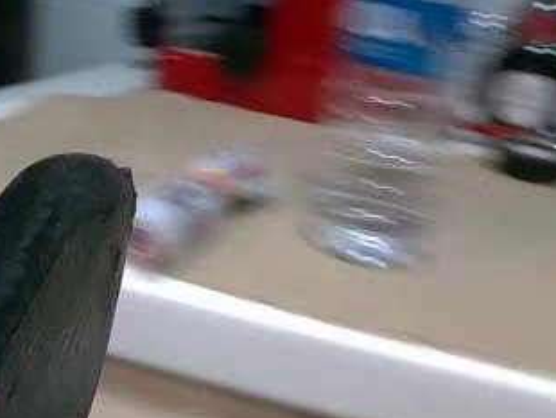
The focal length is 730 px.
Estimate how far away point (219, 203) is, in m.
0.38
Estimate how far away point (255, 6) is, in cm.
82.0
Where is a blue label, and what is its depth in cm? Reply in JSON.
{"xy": [399, 31], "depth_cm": 32.4}
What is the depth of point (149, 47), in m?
0.77
